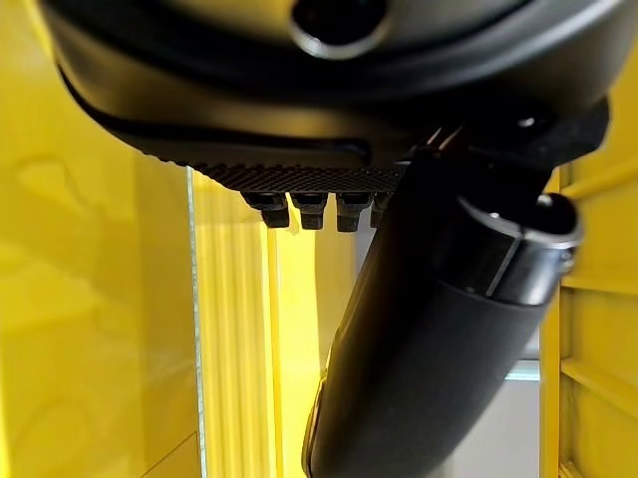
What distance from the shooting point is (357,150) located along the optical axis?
0.06m

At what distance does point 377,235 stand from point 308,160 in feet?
0.09

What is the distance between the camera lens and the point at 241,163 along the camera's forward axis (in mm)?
77

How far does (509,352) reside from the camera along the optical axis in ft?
0.25

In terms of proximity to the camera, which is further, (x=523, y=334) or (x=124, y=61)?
(x=523, y=334)

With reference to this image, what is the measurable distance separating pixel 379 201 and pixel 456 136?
0.07 m

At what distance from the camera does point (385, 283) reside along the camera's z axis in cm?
7.7

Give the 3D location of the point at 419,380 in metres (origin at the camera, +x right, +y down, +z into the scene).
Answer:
(0.023, 0.034, 0.081)

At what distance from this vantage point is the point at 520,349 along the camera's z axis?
76mm

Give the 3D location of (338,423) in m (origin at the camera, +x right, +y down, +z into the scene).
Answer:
(0.002, 0.054, 0.096)

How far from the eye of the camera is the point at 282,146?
64 millimetres

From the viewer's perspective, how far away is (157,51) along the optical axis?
4.6 centimetres

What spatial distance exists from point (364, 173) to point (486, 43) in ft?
0.15

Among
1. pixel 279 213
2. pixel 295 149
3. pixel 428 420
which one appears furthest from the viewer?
pixel 279 213

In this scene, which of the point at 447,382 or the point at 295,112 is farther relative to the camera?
the point at 447,382

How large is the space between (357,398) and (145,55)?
93mm

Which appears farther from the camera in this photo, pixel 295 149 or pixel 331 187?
pixel 331 187

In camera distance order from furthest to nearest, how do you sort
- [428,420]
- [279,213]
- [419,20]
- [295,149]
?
[279,213], [428,420], [295,149], [419,20]

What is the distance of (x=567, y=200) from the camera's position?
0.07m

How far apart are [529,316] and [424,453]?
0.06 meters

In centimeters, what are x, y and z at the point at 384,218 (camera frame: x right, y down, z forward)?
(1.3, -0.9, 7.6)

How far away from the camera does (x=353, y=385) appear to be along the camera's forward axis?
0.294ft
